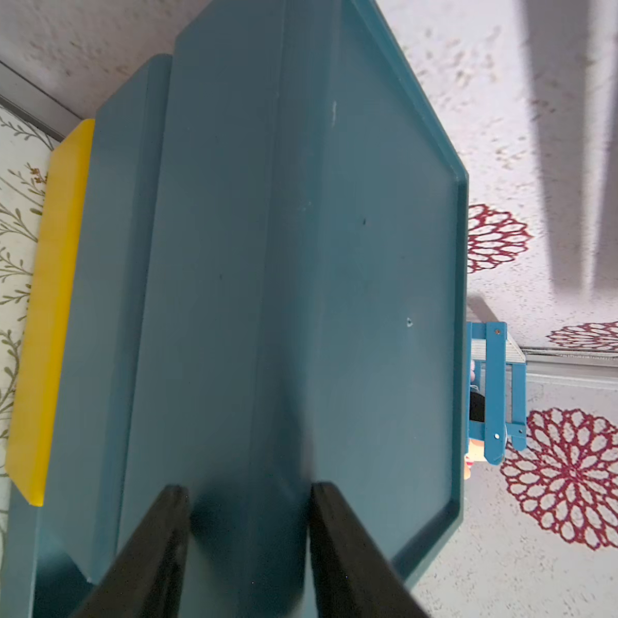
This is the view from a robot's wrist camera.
1. What advance is still needed to bring the fingertips level with the yellow strip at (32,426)? Report lengths in metres.
About 0.075 m.
2. Operator check: the yellow strip left or right of TCP?
Left.
